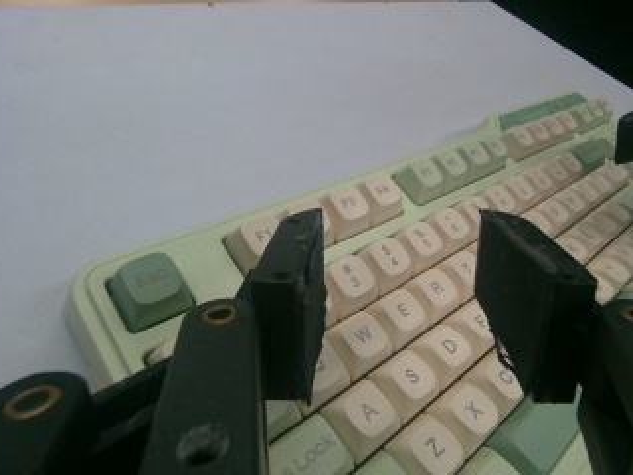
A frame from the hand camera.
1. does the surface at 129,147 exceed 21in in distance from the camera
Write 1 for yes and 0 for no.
0
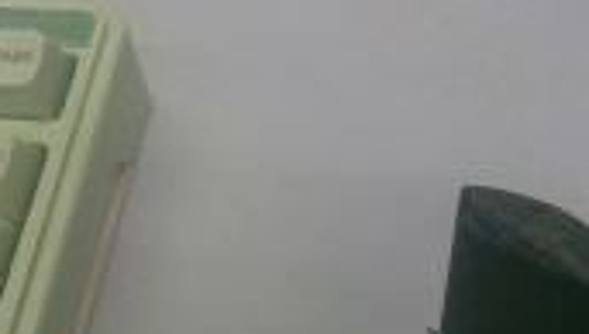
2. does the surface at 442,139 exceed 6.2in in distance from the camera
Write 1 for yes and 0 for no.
1
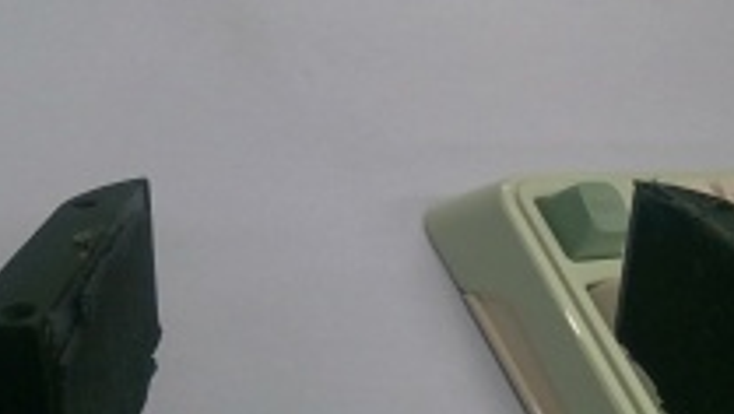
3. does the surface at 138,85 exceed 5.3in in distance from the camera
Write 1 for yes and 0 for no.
1
